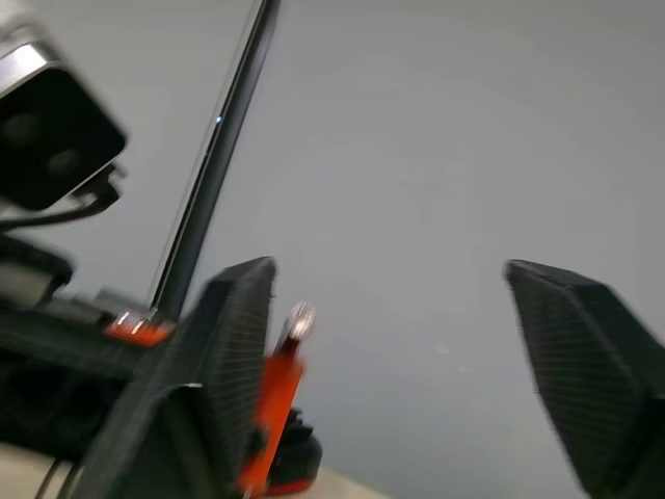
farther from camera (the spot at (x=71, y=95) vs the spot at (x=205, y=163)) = spot at (x=205, y=163)
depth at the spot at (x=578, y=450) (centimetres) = 7.2
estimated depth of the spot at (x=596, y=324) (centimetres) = 6.9
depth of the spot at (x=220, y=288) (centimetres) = 7.8
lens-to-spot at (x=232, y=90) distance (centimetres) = 82.1
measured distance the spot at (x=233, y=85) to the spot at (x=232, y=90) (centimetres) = 1.1
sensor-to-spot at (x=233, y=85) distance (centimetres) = 82.1
